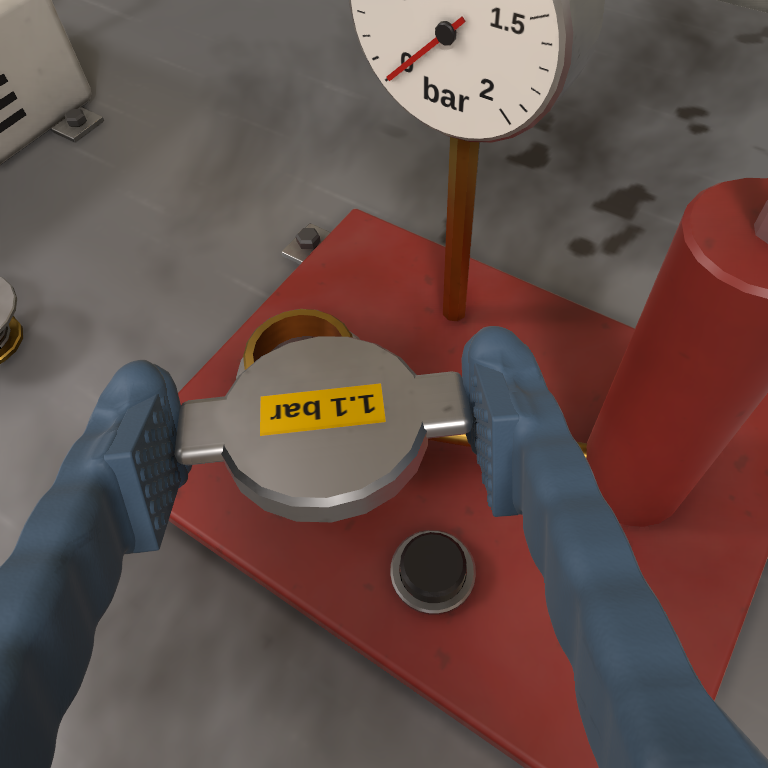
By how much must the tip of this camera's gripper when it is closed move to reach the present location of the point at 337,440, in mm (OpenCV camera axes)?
(4, 8, -15)

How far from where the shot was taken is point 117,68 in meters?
0.51

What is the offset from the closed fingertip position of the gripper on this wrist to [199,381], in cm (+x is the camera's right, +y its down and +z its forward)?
(-7.4, -0.6, 15.7)

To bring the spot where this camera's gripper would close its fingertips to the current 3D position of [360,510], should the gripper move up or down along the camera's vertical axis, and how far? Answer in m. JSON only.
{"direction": "down", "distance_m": 0.024}

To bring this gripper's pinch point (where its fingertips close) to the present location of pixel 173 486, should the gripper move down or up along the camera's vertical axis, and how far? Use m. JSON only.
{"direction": "down", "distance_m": 0.019}

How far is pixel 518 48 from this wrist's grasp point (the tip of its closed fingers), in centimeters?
12.2

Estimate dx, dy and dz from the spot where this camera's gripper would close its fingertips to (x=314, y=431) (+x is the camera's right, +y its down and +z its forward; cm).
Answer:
(-0.1, 0.6, -1.3)

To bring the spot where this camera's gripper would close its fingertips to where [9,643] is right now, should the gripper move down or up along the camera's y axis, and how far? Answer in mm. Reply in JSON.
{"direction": "down", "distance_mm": 32}

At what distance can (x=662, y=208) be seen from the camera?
0.41 m

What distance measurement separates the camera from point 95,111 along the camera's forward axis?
19.01 inches

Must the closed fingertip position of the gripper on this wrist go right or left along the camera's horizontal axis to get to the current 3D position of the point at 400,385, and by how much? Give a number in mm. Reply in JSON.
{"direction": "right", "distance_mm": 19}

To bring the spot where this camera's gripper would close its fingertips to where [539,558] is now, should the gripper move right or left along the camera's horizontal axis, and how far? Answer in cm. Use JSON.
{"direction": "right", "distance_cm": 4.4}

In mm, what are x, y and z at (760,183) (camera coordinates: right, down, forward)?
(101, -54, 184)

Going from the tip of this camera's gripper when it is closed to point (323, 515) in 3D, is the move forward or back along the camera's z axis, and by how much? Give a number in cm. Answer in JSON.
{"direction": "back", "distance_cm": 2.2}

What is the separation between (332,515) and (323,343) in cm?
4.8

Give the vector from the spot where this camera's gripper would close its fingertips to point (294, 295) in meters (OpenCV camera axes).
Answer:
(-0.032, -0.052, 0.185)

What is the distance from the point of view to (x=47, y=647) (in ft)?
0.34

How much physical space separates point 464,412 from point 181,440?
0.07 meters

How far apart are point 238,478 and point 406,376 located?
4.8cm

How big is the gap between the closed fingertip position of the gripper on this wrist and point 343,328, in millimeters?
100
